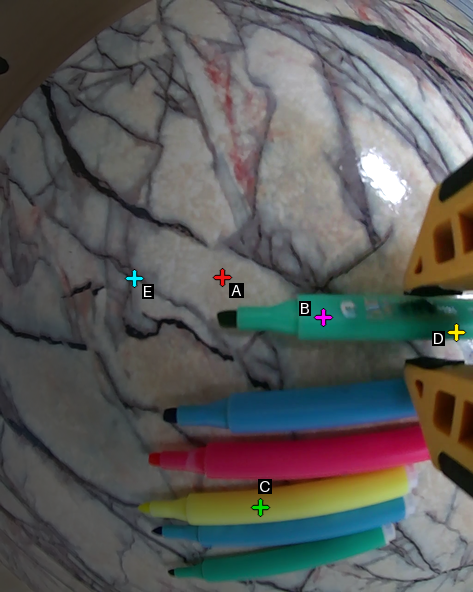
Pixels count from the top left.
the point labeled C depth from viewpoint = 11 cm.
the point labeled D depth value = 9 cm.
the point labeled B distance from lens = 9 cm.
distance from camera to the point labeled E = 11 cm.
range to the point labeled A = 11 cm.
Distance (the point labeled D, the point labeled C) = 10 cm.
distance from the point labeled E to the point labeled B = 7 cm.
